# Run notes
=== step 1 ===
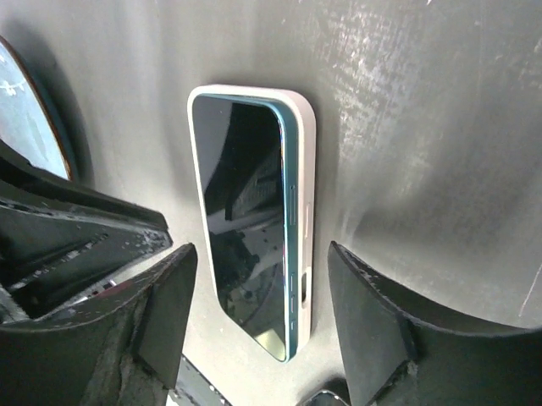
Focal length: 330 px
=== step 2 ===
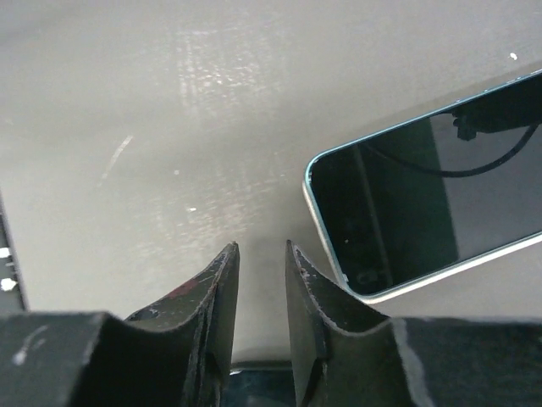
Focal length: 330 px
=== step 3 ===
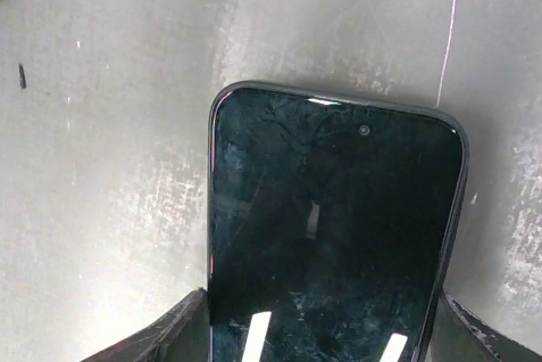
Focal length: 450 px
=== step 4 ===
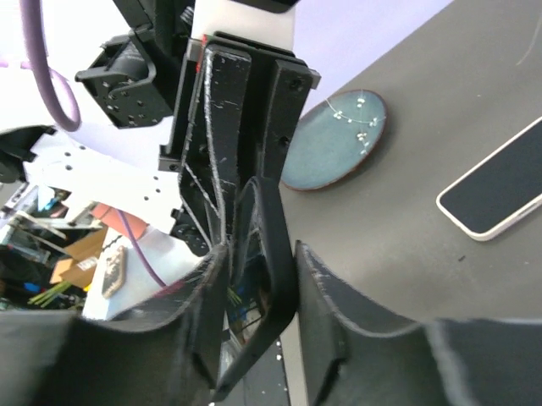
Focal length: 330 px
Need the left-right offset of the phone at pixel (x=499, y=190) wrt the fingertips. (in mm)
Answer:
241 mm right
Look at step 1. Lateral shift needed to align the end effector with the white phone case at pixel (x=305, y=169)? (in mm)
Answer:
19 mm right
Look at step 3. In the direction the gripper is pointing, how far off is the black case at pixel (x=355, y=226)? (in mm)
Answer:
~6 mm
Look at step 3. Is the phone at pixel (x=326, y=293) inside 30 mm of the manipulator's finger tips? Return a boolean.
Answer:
True
